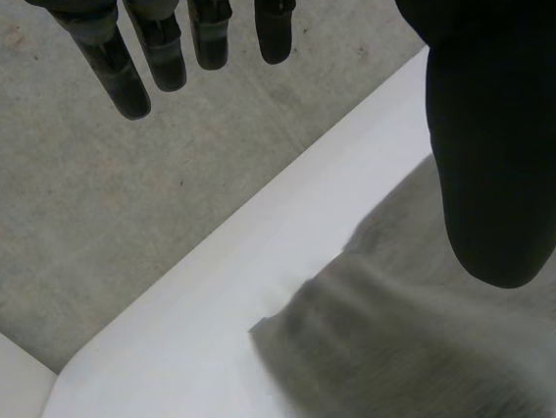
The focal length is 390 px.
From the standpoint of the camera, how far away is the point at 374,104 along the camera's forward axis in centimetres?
66.8

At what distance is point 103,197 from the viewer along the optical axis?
2.051 ft

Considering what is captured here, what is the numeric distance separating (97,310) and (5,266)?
0.496ft

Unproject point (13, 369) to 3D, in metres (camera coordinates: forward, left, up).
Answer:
(0.555, 0.379, -0.230)

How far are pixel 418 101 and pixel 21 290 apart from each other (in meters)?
0.662

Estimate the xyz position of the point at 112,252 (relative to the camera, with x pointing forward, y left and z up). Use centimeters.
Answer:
(64.2, 27.4, -7.2)

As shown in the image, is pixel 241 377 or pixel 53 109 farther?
pixel 53 109

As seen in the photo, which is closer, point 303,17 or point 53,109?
point 53,109

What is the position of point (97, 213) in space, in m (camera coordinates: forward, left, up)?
(0.625, 0.290, -0.007)

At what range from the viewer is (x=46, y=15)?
22.25 inches

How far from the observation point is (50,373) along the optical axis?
615 mm

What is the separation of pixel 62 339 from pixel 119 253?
6.61 inches

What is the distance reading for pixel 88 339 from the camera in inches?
25.50

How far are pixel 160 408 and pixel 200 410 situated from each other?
66 millimetres

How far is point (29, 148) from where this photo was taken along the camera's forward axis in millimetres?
583

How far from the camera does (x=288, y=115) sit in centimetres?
70.4

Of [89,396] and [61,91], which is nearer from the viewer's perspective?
[89,396]

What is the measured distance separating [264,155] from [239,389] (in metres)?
0.468

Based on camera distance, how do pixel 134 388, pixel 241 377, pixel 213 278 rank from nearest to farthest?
pixel 241 377 < pixel 134 388 < pixel 213 278

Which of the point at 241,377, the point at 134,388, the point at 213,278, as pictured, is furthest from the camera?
the point at 213,278

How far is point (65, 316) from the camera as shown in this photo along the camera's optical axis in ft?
2.076

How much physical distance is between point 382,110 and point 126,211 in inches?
17.60

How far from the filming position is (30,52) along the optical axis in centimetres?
56.6
